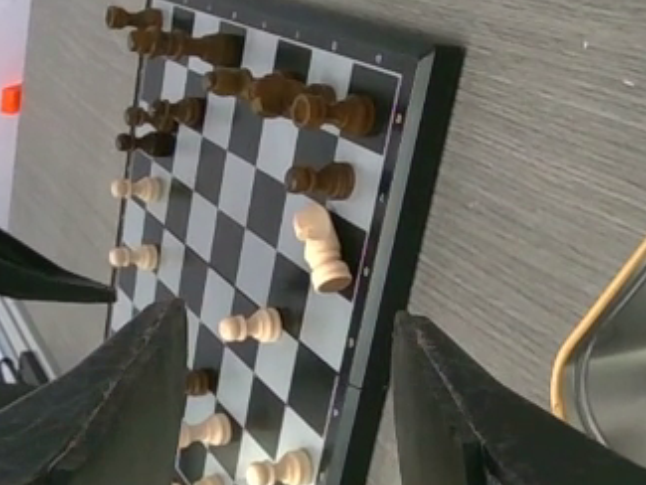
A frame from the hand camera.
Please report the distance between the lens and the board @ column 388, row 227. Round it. 34 cm.
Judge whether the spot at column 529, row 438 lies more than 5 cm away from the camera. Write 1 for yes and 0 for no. 1
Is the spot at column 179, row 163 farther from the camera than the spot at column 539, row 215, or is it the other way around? The spot at column 179, row 163.
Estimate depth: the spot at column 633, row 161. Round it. 27 cm.
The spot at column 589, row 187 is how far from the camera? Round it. 28 cm.
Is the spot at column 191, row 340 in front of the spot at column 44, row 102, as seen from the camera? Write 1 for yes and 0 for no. 1
